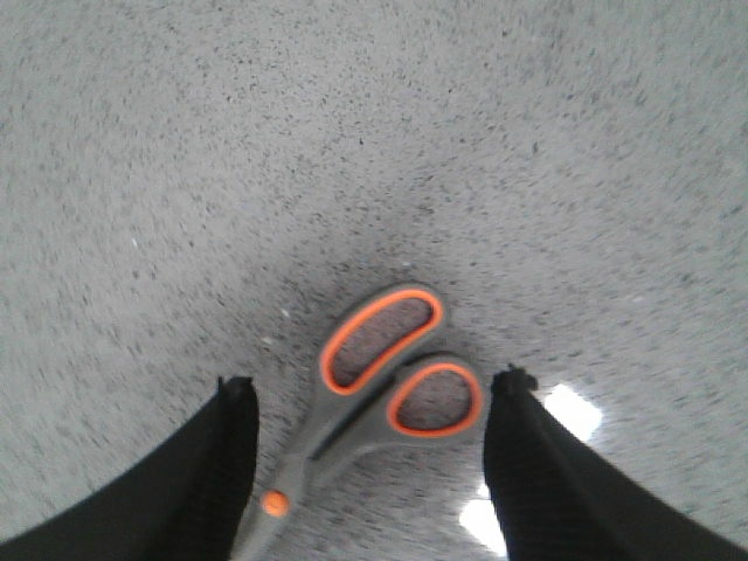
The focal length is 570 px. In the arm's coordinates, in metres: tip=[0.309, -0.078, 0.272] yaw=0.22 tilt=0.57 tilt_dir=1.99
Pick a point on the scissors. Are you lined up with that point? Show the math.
Scissors: pixel (381, 381)
Going straight down, the gripper lands at: (404, 396)
Offset right in the picture ≈ -0.011 m
Offset up in the picture ≈ 0.007 m
Picture right, in the arm's axes = (cos(yaw), sin(yaw)) = (cos(0.22), sin(0.22)) = (0.976, 0.218)
Picture up, in the arm's axes = (-sin(yaw), cos(yaw)) = (-0.218, 0.976)
Move = offset right × picture right + offset up × picture up = -0.011 × (0.976, 0.218) + 0.007 × (-0.218, 0.976) = (-0.012, 0.004) m
Target = tip + move = (0.309, -0.078) + (-0.012, 0.004) = (0.297, -0.074) m
Distance to move = √((-0.012)² + 0.004²) = 0.013 m
Lined up (within 0.02 m)? 0.013 < 0.02, so yes
